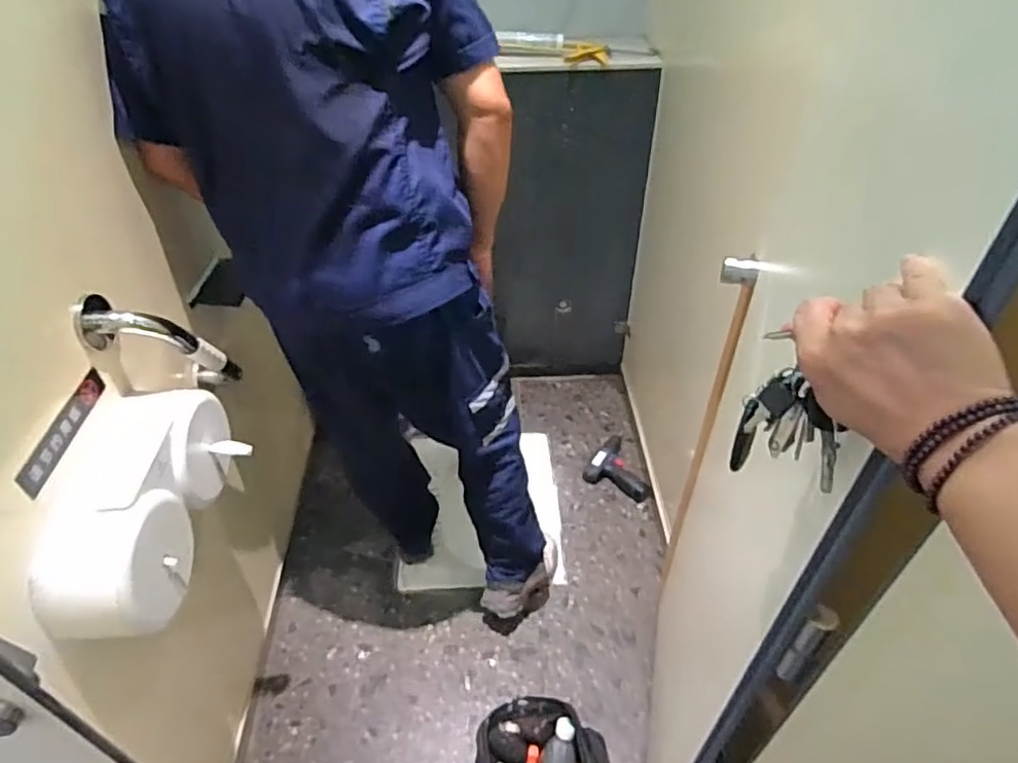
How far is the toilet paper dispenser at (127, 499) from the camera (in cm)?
86.3
